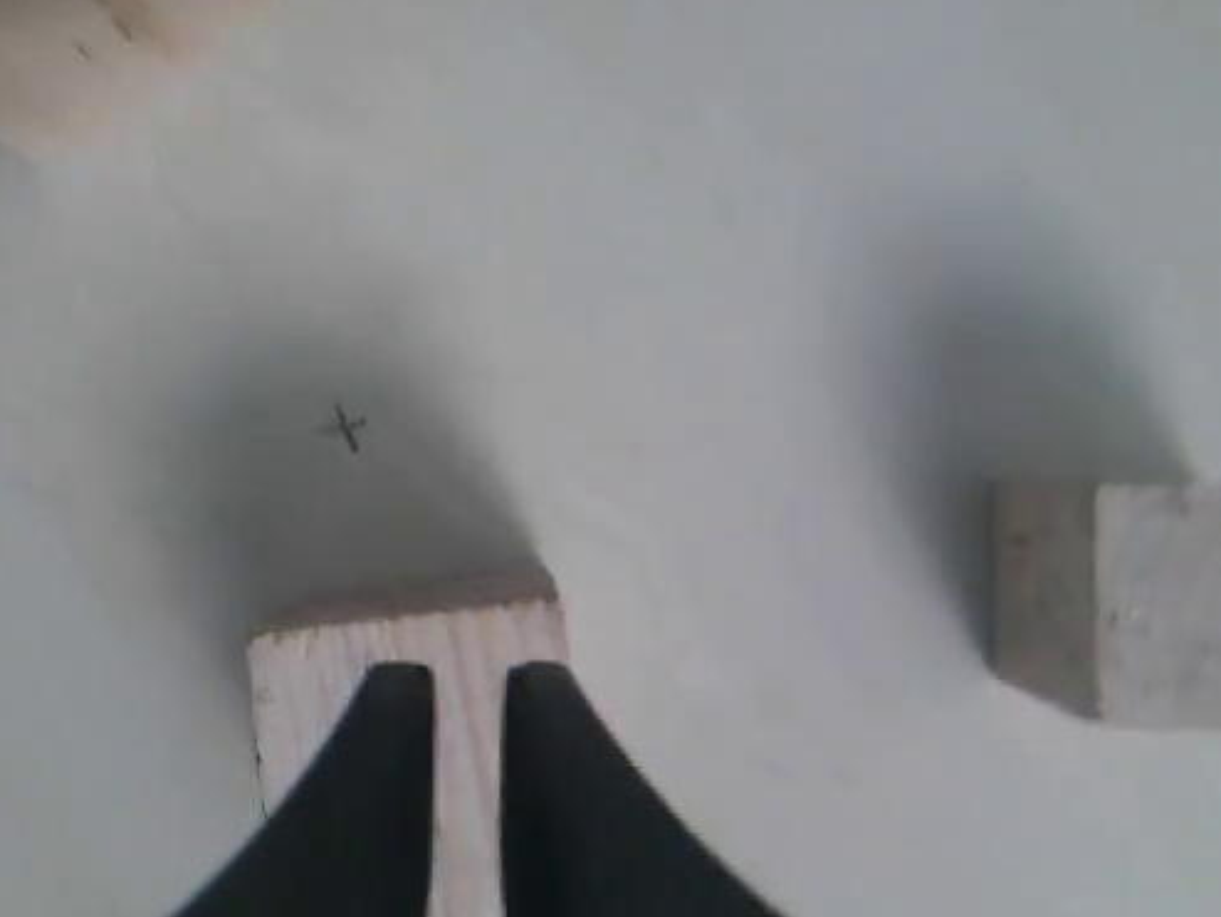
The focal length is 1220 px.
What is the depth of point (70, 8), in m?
0.193
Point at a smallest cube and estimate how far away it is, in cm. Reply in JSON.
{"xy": [1123, 599], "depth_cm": 19.1}
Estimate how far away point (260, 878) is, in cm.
7.9
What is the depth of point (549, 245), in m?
0.234
